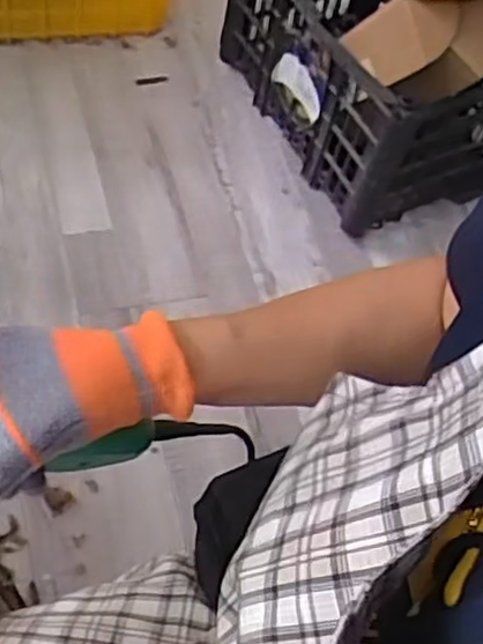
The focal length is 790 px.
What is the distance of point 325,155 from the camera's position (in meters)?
1.361

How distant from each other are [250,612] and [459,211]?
1.223 meters

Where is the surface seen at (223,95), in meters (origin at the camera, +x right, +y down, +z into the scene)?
(-0.036, -0.409, 1.488)

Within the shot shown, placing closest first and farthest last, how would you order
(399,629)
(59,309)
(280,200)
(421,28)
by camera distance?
1. (399,629)
2. (421,28)
3. (59,309)
4. (280,200)

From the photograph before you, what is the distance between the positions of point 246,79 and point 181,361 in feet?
4.031

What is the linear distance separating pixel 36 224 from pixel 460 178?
707 millimetres

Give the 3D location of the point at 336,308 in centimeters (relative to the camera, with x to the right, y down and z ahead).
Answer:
(5.2, -0.7, 44.8)

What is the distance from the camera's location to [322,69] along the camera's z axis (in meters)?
1.264

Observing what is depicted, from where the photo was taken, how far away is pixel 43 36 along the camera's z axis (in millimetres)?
1507

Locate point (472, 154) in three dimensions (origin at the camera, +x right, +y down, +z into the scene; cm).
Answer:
(36.9, -26.6, 135.0)

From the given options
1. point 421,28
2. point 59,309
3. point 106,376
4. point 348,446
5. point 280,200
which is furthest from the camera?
point 280,200

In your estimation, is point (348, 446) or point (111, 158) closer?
point (348, 446)

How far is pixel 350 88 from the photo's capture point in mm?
1207

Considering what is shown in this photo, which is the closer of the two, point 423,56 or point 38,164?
point 423,56

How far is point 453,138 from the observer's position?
1300 millimetres

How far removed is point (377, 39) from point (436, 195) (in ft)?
1.117

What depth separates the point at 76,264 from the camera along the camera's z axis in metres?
1.250

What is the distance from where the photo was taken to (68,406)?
1.200ft

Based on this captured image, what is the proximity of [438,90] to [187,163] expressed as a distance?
1.416 feet

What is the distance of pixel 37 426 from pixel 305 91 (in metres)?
1.076

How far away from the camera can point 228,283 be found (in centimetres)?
127.2

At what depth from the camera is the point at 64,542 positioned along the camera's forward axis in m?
0.987
